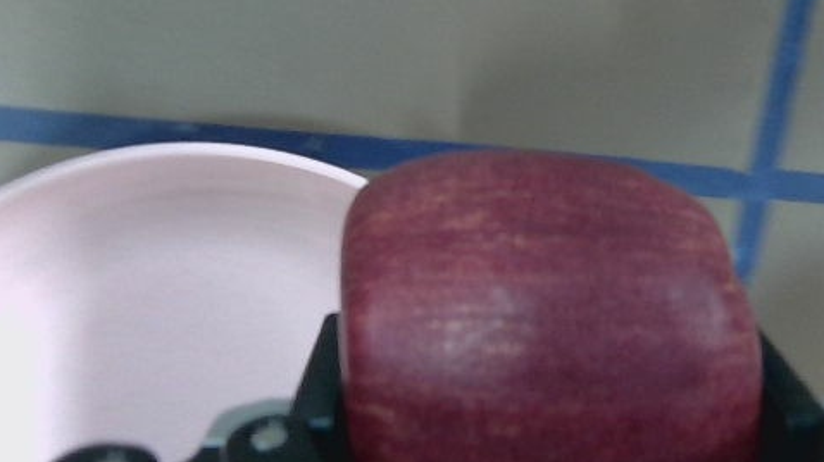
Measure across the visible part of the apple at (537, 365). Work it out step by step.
Real size ≈ 6.5 cm
Endpoints: (343, 365), (759, 365)
Apparent size = 759 − 343 = 416 px
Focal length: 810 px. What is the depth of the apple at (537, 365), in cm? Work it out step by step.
Distance from the camera = focal length × real size ÷ apparent size = 810 × 6.5 ÷ 416 = 12.7 cm
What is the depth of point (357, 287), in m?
0.129
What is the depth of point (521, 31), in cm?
23.5
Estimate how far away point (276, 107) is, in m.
0.231
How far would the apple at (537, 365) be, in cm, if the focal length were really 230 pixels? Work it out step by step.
Distance from the camera = focal length × real size ÷ apparent size = 230 × 6.5 ÷ 416 = 3.6 cm
